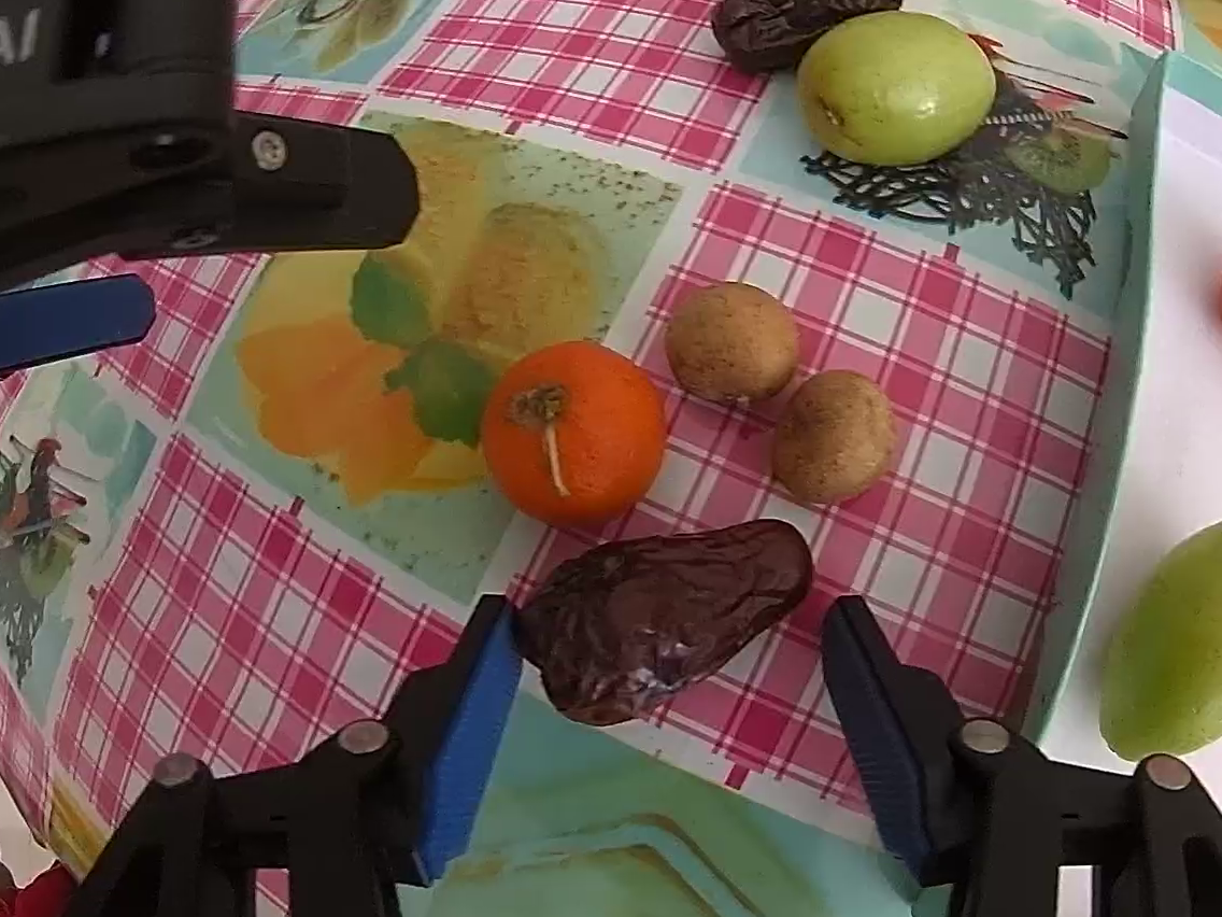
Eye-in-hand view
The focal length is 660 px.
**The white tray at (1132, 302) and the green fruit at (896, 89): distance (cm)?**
That's roughly 7.0 centimetres.

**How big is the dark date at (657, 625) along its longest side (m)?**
Roughly 0.054 metres at its longest.

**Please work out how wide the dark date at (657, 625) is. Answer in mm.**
28 millimetres, roughly.

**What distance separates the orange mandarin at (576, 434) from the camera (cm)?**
Maybe 11.3 centimetres.

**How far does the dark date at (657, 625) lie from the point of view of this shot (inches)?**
Around 4.2 inches.

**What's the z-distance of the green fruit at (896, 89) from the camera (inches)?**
Roughly 4.9 inches from the viewpoint.

